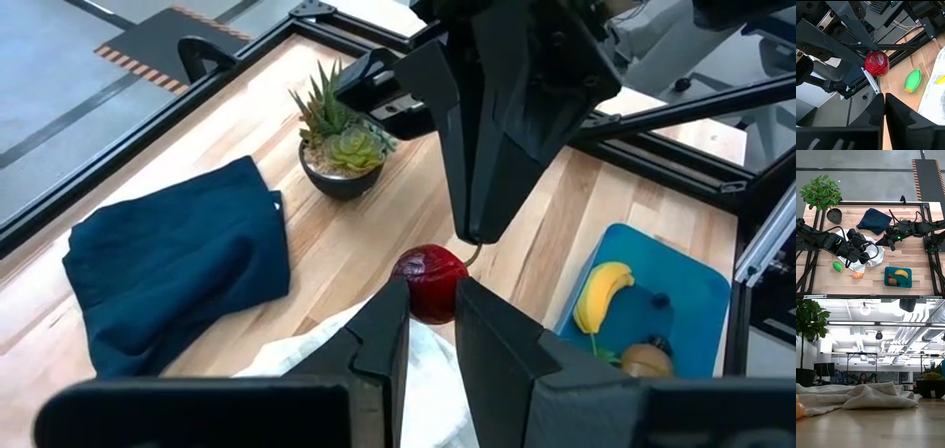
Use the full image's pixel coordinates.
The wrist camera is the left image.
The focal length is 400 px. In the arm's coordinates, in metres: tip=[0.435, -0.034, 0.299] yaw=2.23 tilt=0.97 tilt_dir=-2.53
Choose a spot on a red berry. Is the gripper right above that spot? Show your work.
Red berry: pixel (431, 280)
Going straight down, the gripper lands at: (438, 298)
Gap right in the image ≈ -0.003 m
Gap up in the image ≈ 0.002 m
Image right, in the arm's axes = (cos(yaw), sin(yaw)) = (cos(2.23), sin(2.23)) = (-0.612, 0.790)
Image up, in the arm's axes = (-sin(yaw), cos(yaw)) = (-0.790, -0.612)
Move = gap right * image right + gap up * image up = -0.003 * (-0.612, 0.790) + 0.002 * (-0.790, -0.612) = (0.000, -0.004) m
Goal = tip + move = (0.435, -0.034) + (0.000, -0.004) = (0.435, -0.038) m
Length of the move = sqrt(0.000^2 + (-0.004)^2) = 0.004 m
Lined up (within 0.02 m)? 0.004 < 0.02, so yes
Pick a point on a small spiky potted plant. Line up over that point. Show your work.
Small spiky potted plant: pixel (338, 137)
Going straight down, the gripper lands at: (438, 298)
Gap right in the image ≈ -0.067 m
Gap up in the image ≈ 0.302 m
Image right, in the arm's axes = (cos(yaw), sin(yaw)) = (cos(2.23), sin(2.23)) = (-0.612, 0.790)
Image up, in the arm's axes = (-sin(yaw), cos(yaw)) = (-0.790, -0.612)
Move = gap right * image right + gap up * image up = -0.067 * (-0.612, 0.790) + 0.302 * (-0.790, -0.612) = (-0.198, -0.238) m
Goal = tip + move = (0.435, -0.034) + (-0.198, -0.238) = (0.237, -0.272) m
Length of the move = sqrt((-0.198)^2 + (-0.238)^2) = 0.310 m
Lined up before the move (within 0.02 m)? 0.310 >= 0.02, so no
